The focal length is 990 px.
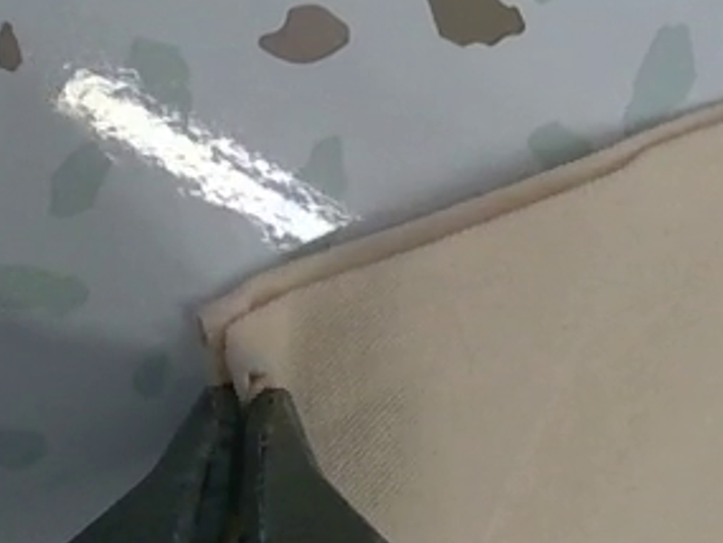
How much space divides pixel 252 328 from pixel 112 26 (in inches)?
1.95

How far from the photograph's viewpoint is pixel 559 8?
0.549 feet

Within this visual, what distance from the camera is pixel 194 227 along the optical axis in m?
0.146

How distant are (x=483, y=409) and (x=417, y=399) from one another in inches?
0.53

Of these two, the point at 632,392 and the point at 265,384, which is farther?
the point at 632,392

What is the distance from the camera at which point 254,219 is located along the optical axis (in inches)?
5.93

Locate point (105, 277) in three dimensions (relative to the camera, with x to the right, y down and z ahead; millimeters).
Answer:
(-37, 1, 142)

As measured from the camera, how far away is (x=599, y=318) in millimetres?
182

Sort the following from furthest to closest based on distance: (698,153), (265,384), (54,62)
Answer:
(698,153)
(265,384)
(54,62)

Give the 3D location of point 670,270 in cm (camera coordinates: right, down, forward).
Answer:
(5.7, 0.0, 18.7)

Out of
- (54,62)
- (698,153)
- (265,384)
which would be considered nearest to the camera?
(54,62)

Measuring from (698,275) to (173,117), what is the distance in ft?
0.345

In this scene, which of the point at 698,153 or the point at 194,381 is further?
the point at 698,153

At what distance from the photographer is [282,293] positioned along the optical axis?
0.154 metres

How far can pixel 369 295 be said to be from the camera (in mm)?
161

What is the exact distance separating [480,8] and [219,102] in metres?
0.047

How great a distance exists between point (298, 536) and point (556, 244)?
0.098 metres

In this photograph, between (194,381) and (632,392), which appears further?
(632,392)

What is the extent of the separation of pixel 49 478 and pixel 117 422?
13 mm

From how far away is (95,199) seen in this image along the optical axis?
0.139m

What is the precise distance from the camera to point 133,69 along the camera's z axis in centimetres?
13.8

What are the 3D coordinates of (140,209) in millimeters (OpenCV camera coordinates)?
(-32, -9, 142)

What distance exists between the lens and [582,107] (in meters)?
0.173
